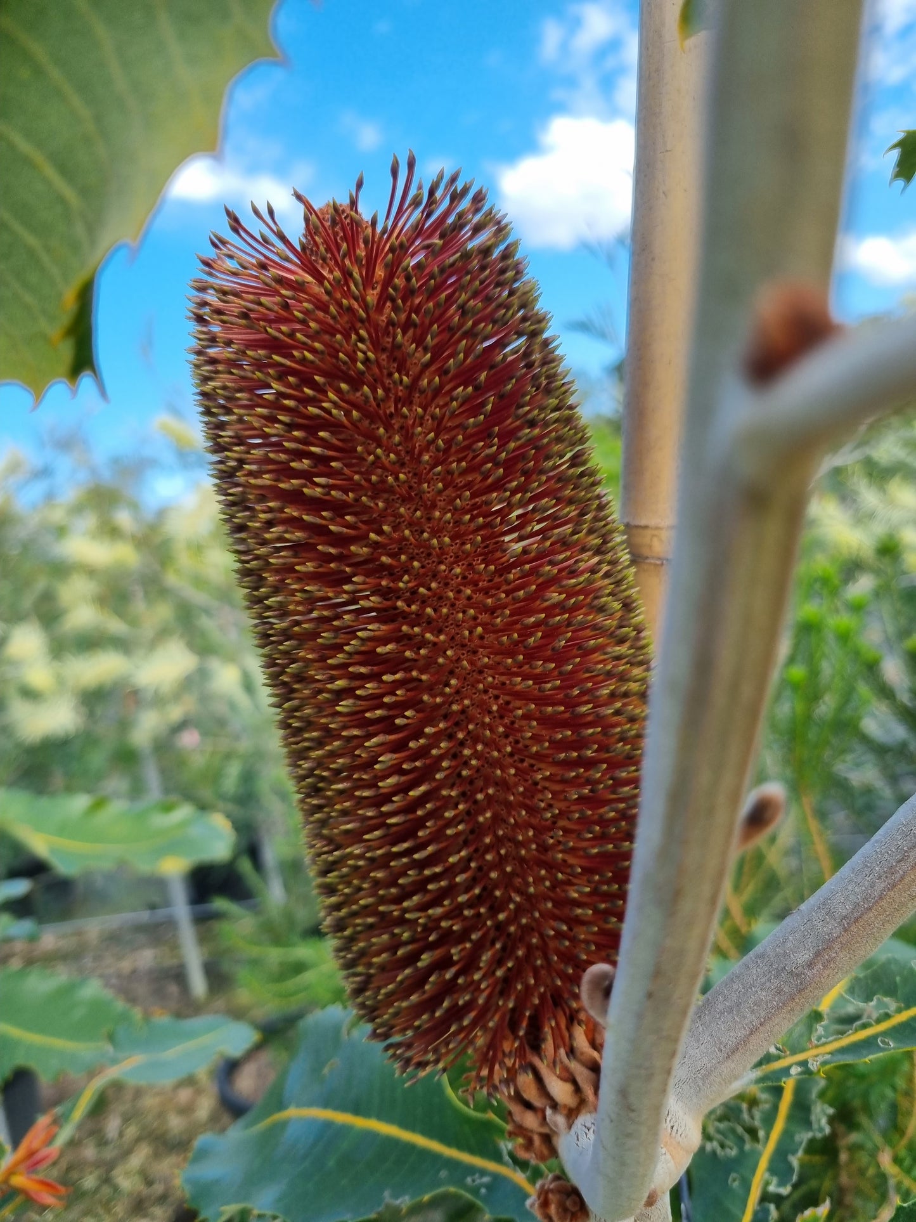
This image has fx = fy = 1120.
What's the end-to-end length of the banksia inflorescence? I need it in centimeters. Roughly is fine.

18 centimetres

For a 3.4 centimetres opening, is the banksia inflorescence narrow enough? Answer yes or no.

no

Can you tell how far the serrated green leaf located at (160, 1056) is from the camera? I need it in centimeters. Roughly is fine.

36 centimetres

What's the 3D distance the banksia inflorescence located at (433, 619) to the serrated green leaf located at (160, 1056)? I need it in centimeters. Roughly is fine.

23 centimetres

